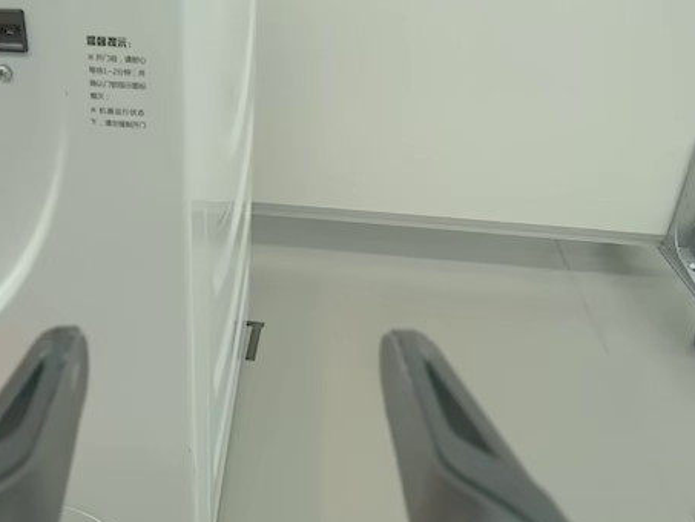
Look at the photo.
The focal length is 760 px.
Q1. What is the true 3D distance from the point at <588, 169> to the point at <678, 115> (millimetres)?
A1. approximately 115 millimetres

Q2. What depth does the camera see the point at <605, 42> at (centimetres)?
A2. approximately 94.0 centimetres

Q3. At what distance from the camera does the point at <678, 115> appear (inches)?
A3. approximately 39.0 inches

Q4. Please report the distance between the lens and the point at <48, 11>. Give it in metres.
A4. approximately 0.322 metres

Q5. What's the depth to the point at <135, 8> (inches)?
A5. approximately 12.4 inches

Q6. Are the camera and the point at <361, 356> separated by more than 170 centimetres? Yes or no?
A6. no

